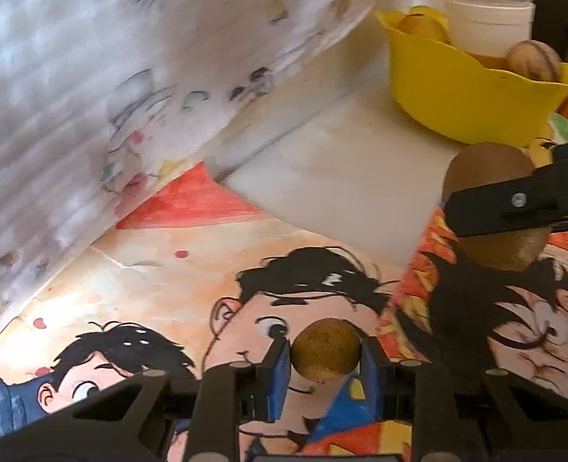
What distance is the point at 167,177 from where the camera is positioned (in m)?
0.209

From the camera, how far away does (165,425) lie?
3.26 inches

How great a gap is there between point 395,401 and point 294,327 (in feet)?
0.335

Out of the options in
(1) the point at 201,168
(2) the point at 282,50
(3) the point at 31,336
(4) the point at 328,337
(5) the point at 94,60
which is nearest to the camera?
(5) the point at 94,60

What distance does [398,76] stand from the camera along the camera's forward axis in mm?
340

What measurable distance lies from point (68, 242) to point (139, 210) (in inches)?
3.23

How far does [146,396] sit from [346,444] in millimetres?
102

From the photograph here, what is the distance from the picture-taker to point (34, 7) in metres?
0.086

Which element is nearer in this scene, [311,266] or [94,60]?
[94,60]

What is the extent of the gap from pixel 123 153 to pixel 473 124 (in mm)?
281

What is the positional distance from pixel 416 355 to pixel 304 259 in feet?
0.281

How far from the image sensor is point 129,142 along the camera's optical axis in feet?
0.516

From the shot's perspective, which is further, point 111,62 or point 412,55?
point 412,55

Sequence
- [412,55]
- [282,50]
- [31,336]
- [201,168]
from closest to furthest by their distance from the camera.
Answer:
[31,336]
[282,50]
[201,168]
[412,55]

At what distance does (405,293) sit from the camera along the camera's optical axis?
0.214 m

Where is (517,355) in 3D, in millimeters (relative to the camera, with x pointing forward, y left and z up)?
(183, -127, -68)

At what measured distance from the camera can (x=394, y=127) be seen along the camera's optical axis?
13.98 inches

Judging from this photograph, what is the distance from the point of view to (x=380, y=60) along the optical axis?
431 millimetres

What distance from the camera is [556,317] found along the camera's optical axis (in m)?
0.201

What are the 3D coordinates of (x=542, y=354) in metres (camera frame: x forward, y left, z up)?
(0.182, -0.146, -0.069)

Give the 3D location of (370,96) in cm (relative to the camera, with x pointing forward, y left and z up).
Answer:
(40.0, -9.0, 14.5)

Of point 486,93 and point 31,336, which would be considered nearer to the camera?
point 31,336

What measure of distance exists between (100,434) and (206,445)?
0.022 m
